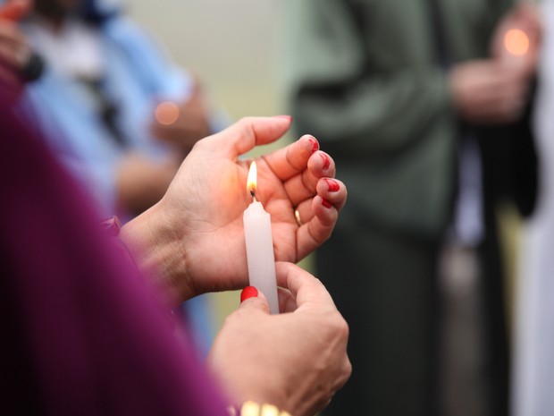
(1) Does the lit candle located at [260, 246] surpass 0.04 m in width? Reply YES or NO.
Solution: NO
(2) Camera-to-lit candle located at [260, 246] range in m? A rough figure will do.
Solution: approx. 0.70 m
